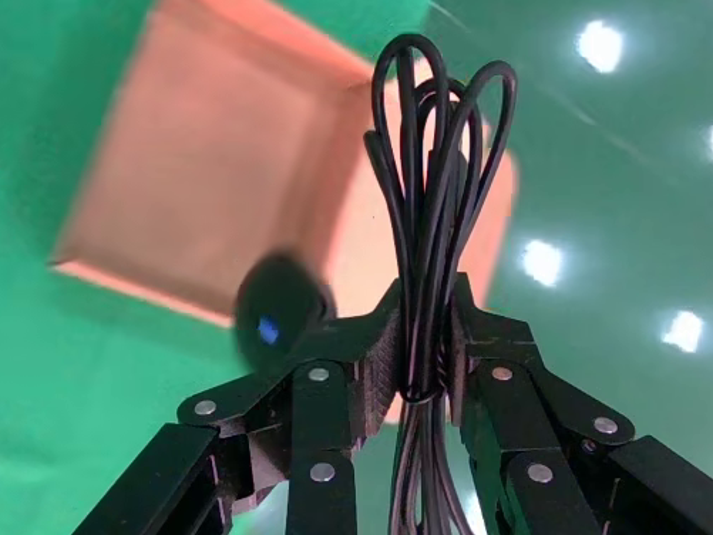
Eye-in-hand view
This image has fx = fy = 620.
Which is the closer of the two, the surface at (433,235) or the surface at (571,238)? Answer: surface at (433,235)
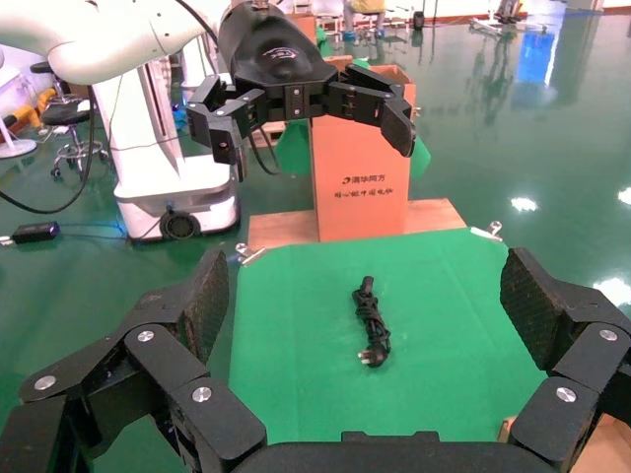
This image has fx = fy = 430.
Which is the closer of the two, the surface at (627,208) or the surface at (294,402)? Answer: surface at (294,402)
